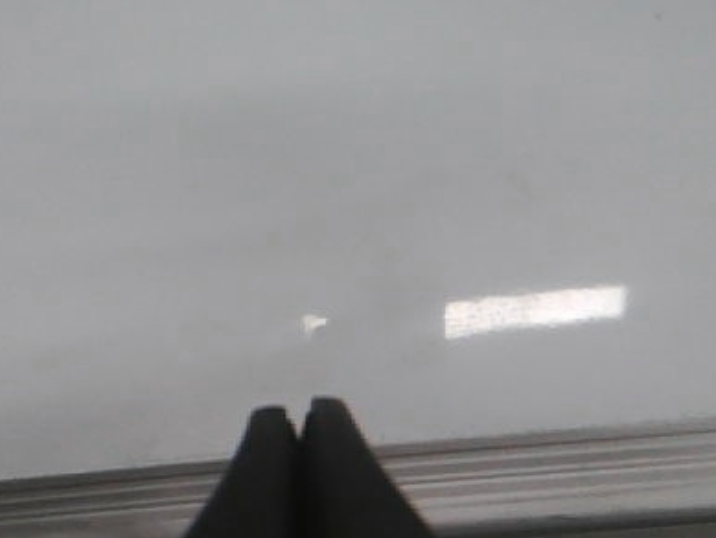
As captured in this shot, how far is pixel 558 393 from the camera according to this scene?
19.2 cm

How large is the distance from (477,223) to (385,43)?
0.142 ft

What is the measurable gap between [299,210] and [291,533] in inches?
4.50

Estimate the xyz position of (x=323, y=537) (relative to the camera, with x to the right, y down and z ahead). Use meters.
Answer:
(-0.003, 0.025, 0.086)

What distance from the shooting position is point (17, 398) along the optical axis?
198mm

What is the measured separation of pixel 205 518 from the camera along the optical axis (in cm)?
8.6

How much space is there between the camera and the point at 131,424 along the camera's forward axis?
197mm

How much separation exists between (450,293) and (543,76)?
0.05 meters

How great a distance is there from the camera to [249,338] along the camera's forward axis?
0.20 metres

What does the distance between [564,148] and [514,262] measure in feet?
0.09

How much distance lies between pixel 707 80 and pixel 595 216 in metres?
0.04

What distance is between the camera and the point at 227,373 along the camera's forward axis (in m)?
0.20

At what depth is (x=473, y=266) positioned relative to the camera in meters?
0.19

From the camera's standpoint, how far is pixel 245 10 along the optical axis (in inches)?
7.62

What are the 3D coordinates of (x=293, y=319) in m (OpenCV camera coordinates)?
(-0.014, 0.011, 0.195)

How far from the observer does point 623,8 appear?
18.9 centimetres

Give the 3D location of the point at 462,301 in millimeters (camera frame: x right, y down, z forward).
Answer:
(22, 7, 193)

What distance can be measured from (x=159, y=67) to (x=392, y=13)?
0.05 metres
